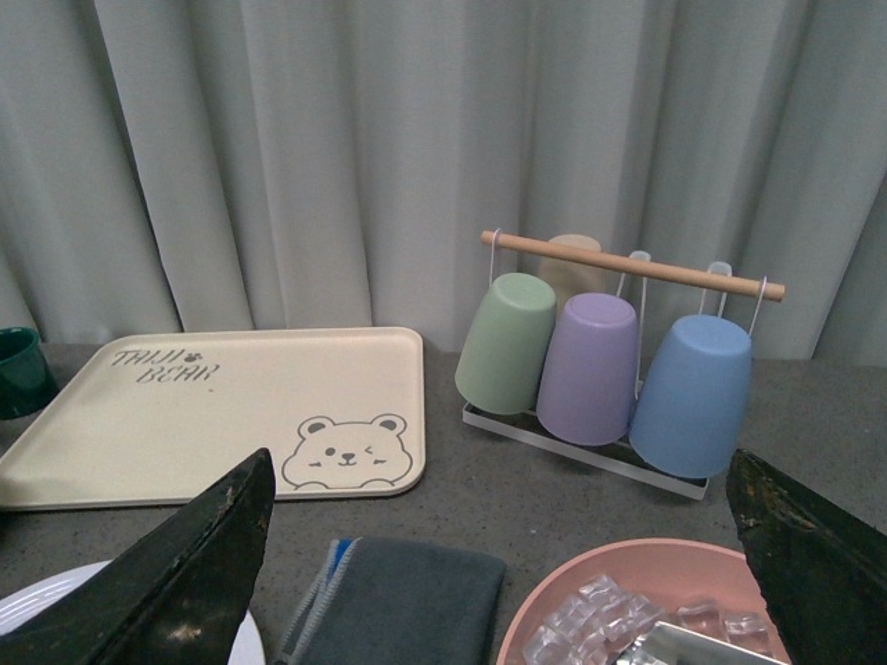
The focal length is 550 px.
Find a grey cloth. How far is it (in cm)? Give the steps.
Position in the image: (395, 603)
Edges: (300, 601), (496, 601)
Apparent size = 496 - 300 = 196 px
Actual size ≈ 13.4 cm
Depth = focal length * actual size / apparent size = 550 * 13.4 / 196 = 37.6 cm
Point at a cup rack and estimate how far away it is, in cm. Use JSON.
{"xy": [599, 258], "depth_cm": 47.6}
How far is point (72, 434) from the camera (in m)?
0.540
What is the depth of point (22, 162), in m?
0.553
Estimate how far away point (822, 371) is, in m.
0.635
